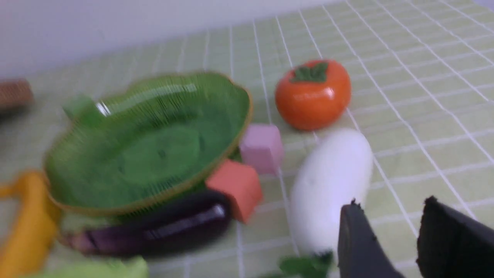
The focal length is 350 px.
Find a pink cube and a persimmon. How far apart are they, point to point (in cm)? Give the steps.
Pink cube: pixel (261, 145), depth ≈ 34.6 cm
Persimmon: pixel (313, 94), depth ≈ 36.7 cm
Gap in the image plane ≈ 7.7 cm
Depth gap = 36.7 − 34.6 = 2.1 cm
Straight-line distance = √(gap in the image plane² + depth gap²) = √(7.7² + 2.1²) = 8.0 cm
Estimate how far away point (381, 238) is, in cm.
27.8
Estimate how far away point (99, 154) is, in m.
0.439
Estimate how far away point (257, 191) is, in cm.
33.2
